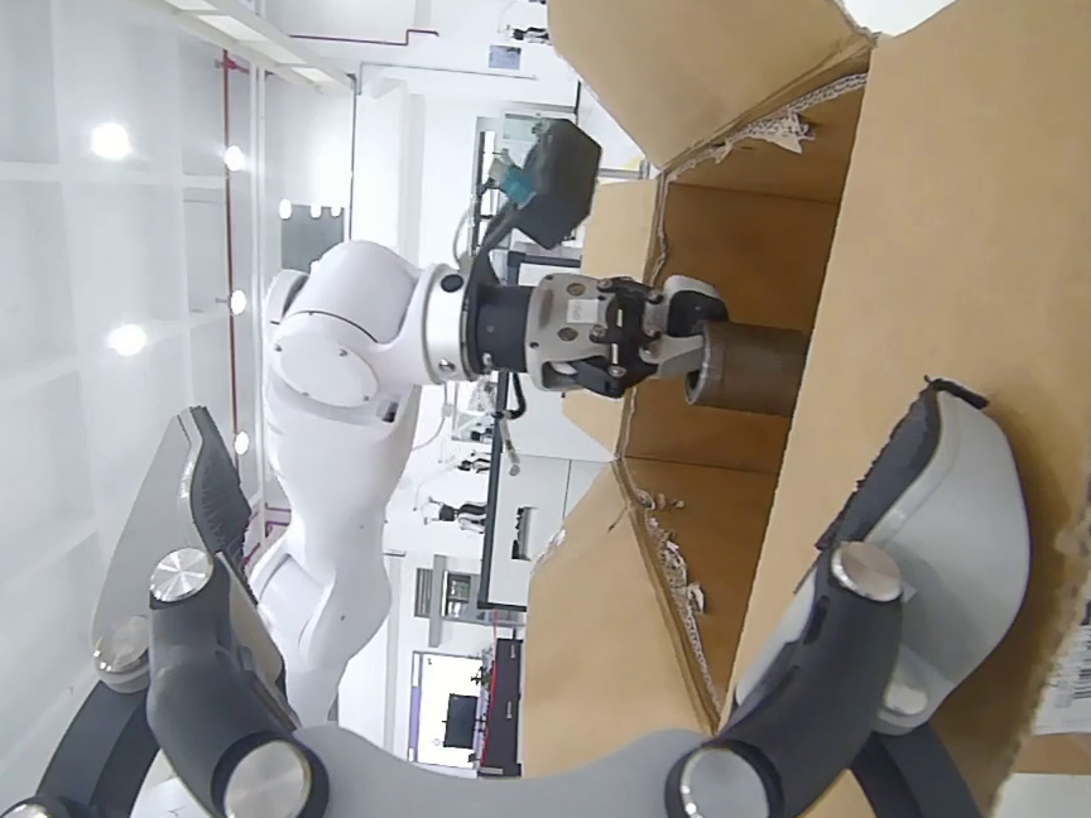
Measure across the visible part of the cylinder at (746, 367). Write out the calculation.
Actual size ≈ 5.0 cm
Endpoints: (740, 411), (752, 325)
Apparent size = √((752 - 740)² + (411 - 325)²) = 87 px
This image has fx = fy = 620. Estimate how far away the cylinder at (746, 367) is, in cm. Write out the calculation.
Distance from the camera = focal length × actual size / apparent size = 620 × 5.0 / 87 = 35.6 cm
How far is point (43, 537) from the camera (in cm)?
392.0
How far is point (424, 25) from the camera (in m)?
4.80
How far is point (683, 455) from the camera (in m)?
0.50
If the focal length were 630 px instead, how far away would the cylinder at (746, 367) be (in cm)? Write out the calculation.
Distance from the camera = focal length × actual size / apparent size = 630 × 5.0 / 87 = 36.2 cm
